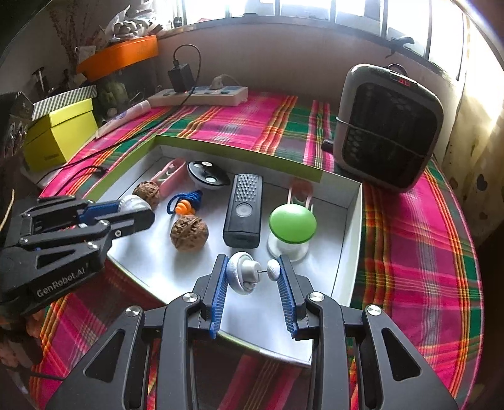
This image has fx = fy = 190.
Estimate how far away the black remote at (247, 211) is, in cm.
14.5
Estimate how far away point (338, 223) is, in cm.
16.4
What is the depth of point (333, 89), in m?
0.388
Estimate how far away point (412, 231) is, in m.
0.156
